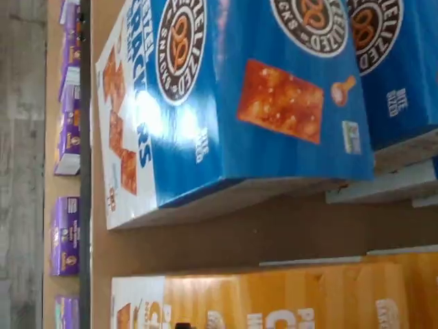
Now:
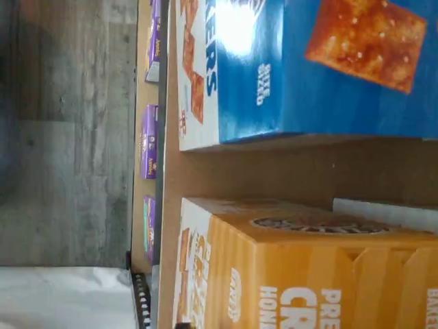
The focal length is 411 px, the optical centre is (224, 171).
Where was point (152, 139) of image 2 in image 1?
[65, 232]
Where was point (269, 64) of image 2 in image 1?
[205, 127]
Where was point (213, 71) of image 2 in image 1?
[147, 144]
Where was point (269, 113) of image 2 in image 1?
[210, 166]
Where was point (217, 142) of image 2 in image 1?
[155, 208]
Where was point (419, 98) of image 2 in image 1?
[326, 147]
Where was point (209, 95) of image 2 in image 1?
[142, 166]
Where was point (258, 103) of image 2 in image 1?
[197, 161]
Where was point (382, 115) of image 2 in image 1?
[301, 161]
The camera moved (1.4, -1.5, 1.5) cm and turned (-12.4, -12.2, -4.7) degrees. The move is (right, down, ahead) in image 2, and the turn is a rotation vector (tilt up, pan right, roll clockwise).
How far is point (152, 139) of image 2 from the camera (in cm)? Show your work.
In image 1: (65, 232)
Lens distortion: small
Without the rotation = (65, 232) rotated by (12.4, 12.2, 4.7) degrees = (159, 132)
Disparity in x = 159 − 152 = 7 px, too small to triangulate
Estimated depth ≈ 76.5 cm
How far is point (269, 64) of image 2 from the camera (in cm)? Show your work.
In image 1: (205, 127)
Lens distortion: small
Without the rotation = (205, 127) rotated by (12.4, 12.2, 4.7) degrees = (302, 34)
Disparity in x = 302 − 269 = 33 px
Pixels from centre = 302 − 224 = 78 px
Depth = (focal length × move right − pixels from centre × move ahead) ÷ disparity = (411 × 1.4 − 78 × 1.5) ÷ 33 = (575.4 − 117) ÷ 33 = 458.4 ÷ 33 = 13.9 cm
